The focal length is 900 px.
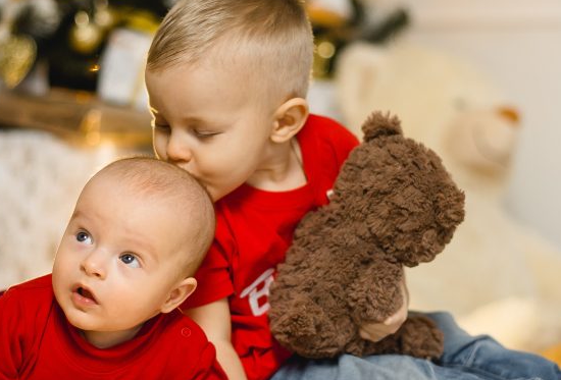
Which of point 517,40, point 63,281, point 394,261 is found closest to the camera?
point 63,281

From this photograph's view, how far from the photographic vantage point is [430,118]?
2232 millimetres

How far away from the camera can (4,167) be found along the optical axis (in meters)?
2.19

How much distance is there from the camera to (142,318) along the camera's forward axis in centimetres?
95

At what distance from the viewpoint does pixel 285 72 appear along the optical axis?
3.58 ft

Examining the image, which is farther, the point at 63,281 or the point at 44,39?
the point at 44,39

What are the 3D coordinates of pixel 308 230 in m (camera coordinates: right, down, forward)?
(0.04, 0.05, 1.15)

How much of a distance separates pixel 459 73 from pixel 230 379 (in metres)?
1.41

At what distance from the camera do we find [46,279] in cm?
103

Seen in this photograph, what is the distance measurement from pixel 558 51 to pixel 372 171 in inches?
61.7

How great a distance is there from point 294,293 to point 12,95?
56.2 inches

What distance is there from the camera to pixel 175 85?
1.02 metres

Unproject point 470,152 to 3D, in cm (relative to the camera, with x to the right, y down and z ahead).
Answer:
(45, -9, 214)

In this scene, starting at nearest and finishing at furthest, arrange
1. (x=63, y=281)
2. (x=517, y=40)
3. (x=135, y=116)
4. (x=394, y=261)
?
(x=63, y=281) < (x=394, y=261) < (x=135, y=116) < (x=517, y=40)

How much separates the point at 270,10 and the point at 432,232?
33 centimetres

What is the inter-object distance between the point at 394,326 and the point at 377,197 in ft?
0.55

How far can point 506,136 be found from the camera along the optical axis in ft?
6.84

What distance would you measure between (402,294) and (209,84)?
357 millimetres

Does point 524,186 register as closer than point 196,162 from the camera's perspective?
No

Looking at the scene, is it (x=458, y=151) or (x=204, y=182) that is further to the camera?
(x=458, y=151)

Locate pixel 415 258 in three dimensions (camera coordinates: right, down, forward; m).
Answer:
(0.17, 0.08, 1.11)

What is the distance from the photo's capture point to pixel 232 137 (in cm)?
104

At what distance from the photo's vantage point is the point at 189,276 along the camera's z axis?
39.6 inches
